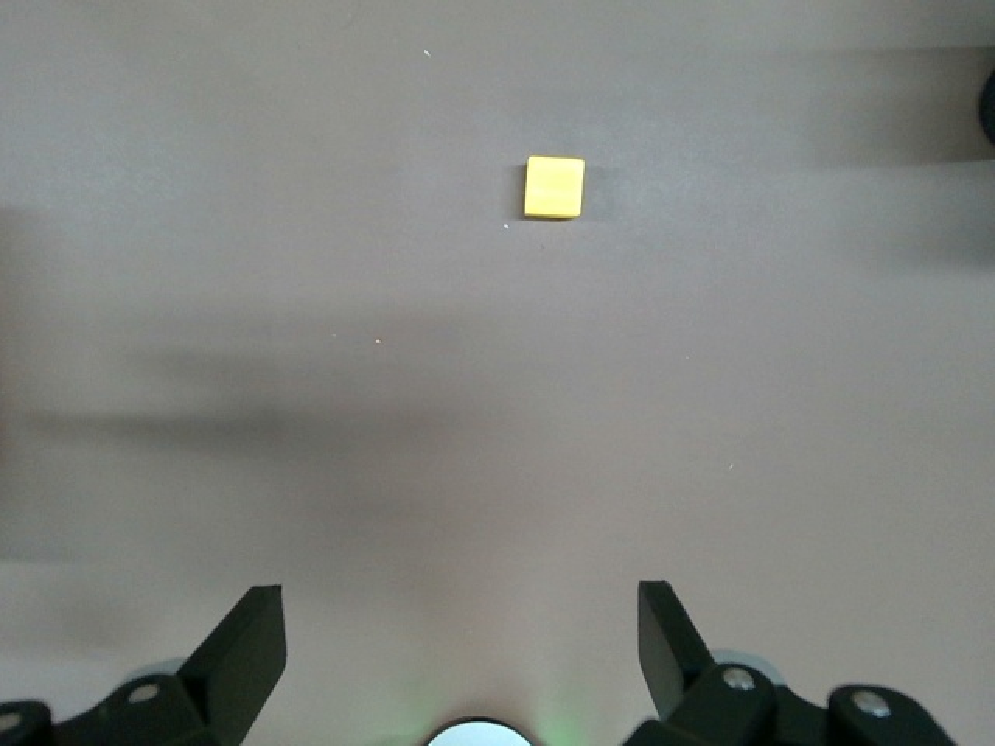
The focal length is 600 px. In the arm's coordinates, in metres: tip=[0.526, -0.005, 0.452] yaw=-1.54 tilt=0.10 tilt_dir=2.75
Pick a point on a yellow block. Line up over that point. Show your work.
Yellow block: pixel (555, 187)
Spot straight below the gripper: (505, 340)
Gap right in the picture ≈ 0.046 m
Gap up in the picture ≈ 0.144 m
Picture right, in the arm's axes = (cos(yaw), sin(yaw)) = (cos(-1.54), sin(-1.54)) = (0.031, -1.000)
Picture up, in the arm's axes = (-sin(yaw), cos(yaw)) = (1.000, 0.031)
Move = gap right × picture right + gap up × picture up = 0.046 × (0.031, -1.000) + 0.144 × (1.000, 0.031) = (0.145, -0.042) m
Target = tip + move = (0.526, -0.005) + (0.145, -0.042) = (0.671, -0.047) m
Length of the move = √(0.145² + (-0.042)²) = 0.151 m
Already lined up (within 0.02 m)? 0.151 ≥ 0.02, so no
